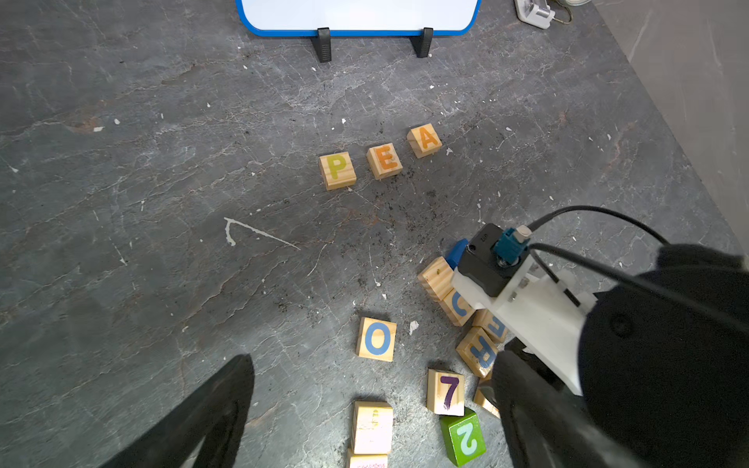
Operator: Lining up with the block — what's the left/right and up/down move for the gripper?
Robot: Right 0.059 m and up 0.032 m.
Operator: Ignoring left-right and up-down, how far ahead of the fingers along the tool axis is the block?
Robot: 0.245 m.
